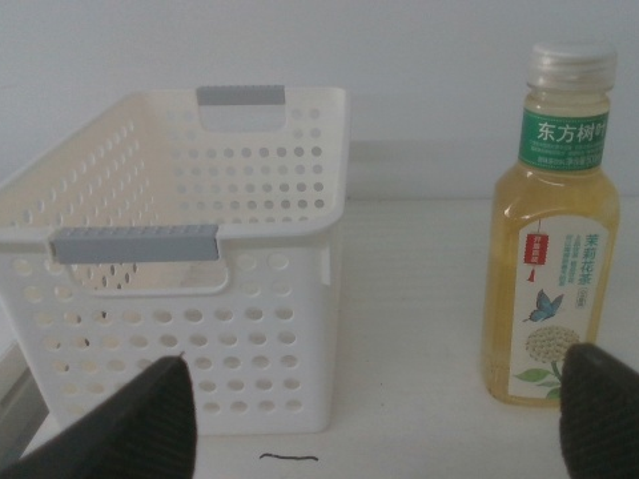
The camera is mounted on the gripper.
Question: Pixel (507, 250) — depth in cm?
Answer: ~30.5 centimeters

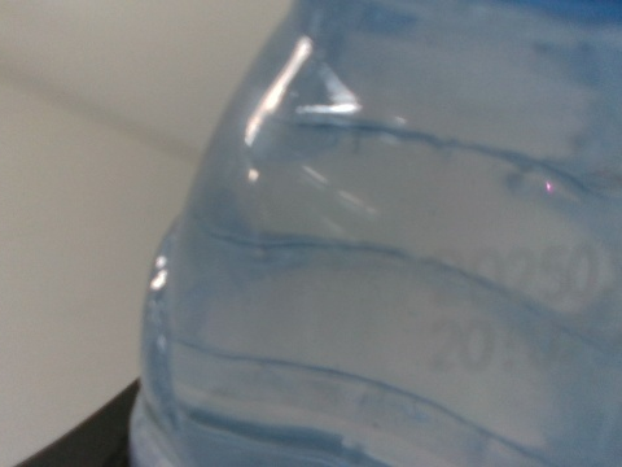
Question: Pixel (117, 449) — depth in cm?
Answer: ~7.8 centimeters

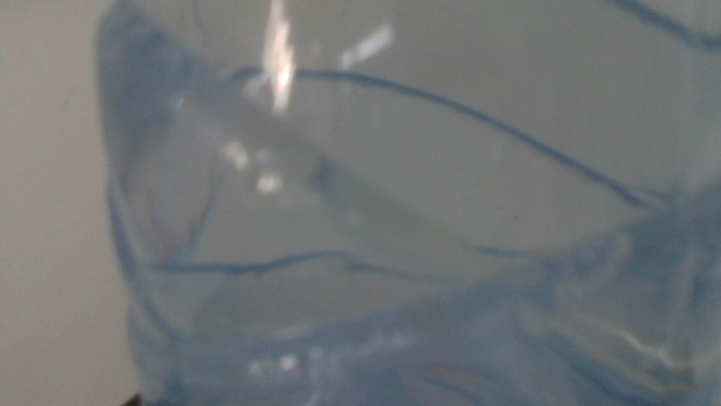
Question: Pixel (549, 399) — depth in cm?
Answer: ~11.6 centimeters

